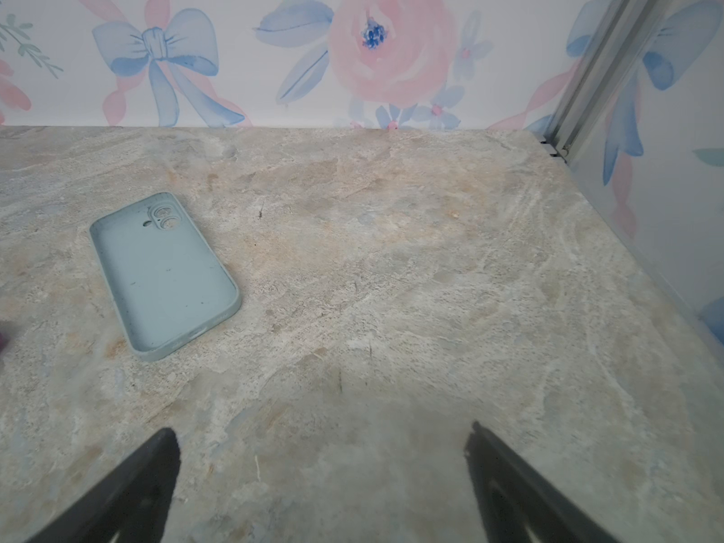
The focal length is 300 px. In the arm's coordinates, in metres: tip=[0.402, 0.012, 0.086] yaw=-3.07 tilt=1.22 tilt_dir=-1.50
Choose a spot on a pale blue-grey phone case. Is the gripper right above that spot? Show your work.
Pale blue-grey phone case: at (173, 287)
Spot straight below the gripper: (321, 494)
Error right in the picture ≈ -0.110 m
Error up in the picture ≈ 0.120 m
Picture right, in the arm's axes = (cos(yaw), sin(yaw)) = (cos(-3.07), sin(-3.07)) = (-0.997, -0.072)
Picture up, in the arm's axes = (-sin(yaw), cos(yaw)) = (0.072, -0.997)
Move = error right × picture right + error up × picture up = -0.110 × (-0.997, -0.072) + 0.120 × (0.072, -0.997) = (0.118, -0.112) m
New position = tip + move = (0.402, 0.012) + (0.118, -0.112) = (0.520, -0.100) m
Distance to move = √(0.118² + (-0.112)²) = 0.163 m
Lined up (within 0.02 m)? 0.163 ≥ 0.02, so no
